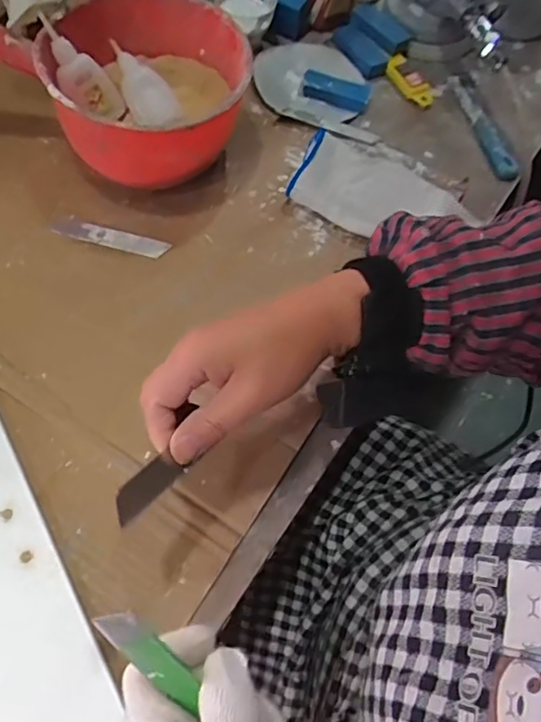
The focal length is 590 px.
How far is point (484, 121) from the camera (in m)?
0.595
